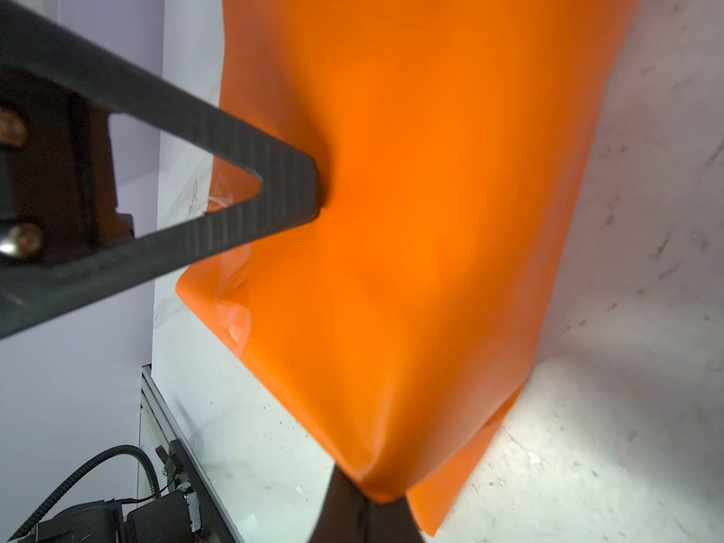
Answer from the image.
estimated depth of the point at <559, 387> - 0.114 metres.
camera distance the point at <13, 453> minus the point at <654, 148> - 0.390 metres.
the point at <408, 30> observed depth - 0.061 metres.
measured depth of the point at <703, 78> - 0.085 metres.
farther one between the point at <403, 96> and the point at <708, 76> - The point at <708, 76>.
d(the point at <403, 96>, the point at <703, 78>) - 0.092 metres.
